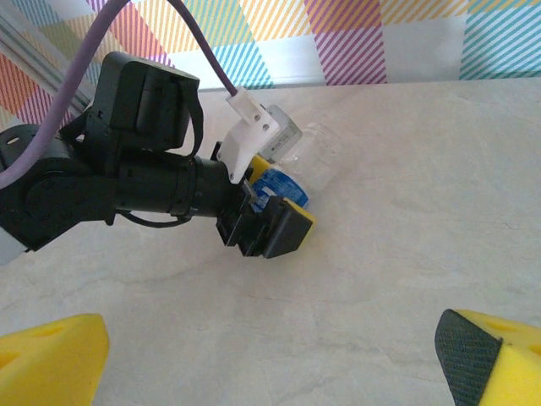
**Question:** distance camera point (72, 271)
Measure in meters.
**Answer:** about 0.485 meters

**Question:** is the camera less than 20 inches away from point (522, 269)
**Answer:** yes

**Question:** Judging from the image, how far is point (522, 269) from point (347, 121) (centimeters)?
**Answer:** about 25.2 centimeters

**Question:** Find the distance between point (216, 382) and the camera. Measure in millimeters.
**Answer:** about 328 millimeters

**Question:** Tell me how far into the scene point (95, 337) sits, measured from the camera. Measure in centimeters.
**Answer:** about 8.7 centimeters

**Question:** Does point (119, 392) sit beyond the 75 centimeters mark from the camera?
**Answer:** no

